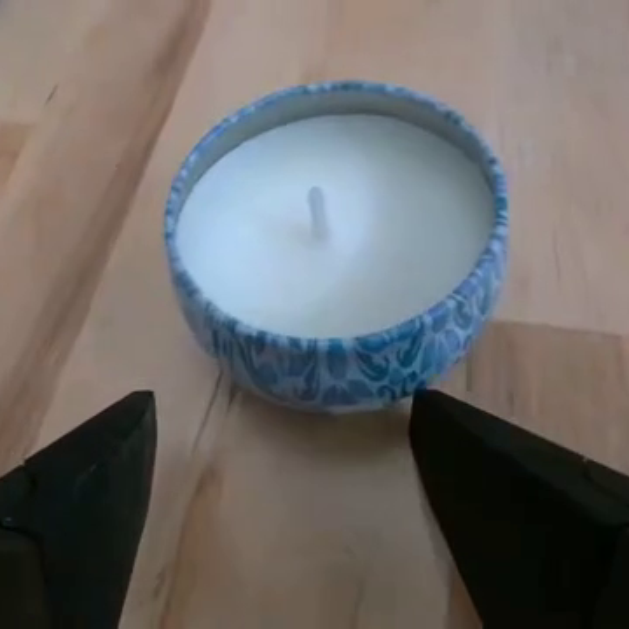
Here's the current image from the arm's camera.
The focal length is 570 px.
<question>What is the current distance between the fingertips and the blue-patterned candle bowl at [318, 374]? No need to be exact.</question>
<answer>1 inch</answer>
